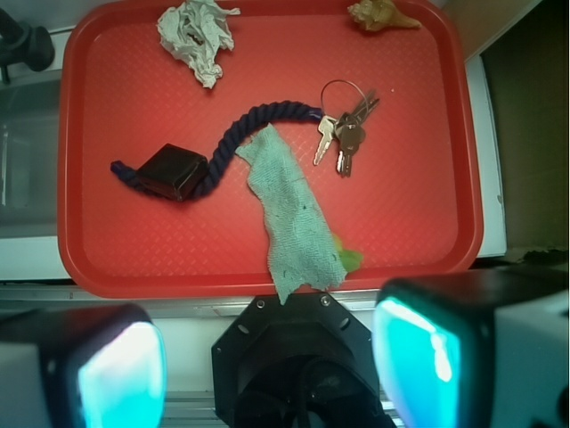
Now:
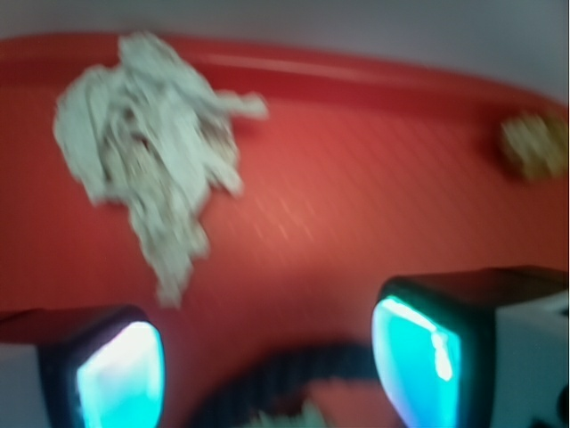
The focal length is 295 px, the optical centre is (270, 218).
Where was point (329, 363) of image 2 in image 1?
[280, 115]
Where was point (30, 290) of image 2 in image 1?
[148, 99]
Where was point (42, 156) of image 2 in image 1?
[148, 46]
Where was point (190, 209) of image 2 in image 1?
[214, 55]
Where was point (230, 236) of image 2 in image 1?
[232, 68]
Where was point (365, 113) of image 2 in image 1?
[288, 14]
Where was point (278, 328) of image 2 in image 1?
[256, 104]
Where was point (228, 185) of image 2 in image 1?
[229, 45]
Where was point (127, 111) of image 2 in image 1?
[186, 18]
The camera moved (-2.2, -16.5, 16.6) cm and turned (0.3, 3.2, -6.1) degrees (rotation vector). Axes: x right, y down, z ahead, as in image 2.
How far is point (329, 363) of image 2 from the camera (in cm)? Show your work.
In image 1: (280, 115)
Lens distortion: small
With the camera's turn undone = (280, 115) rotated by (-0.3, -3.2, 6.1) degrees = (274, 118)
Parallax in y = 118 - 363 = -245 px
Pixels from centre = 118 - 218 = -100 px
Depth = (focal length × move down - pixels from centre × move ahead) / parallax = (295 × (-16.5) - (-100) × 16.6) / (-245) = (-4867.5 - (-1660)) / (-245) = -3207.5 / (-245) = 13.1 cm
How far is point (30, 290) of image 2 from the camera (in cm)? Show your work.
In image 1: (148, 99)
Lens distortion: too large to triangulate
Estimated depth ≈ 12.1 cm
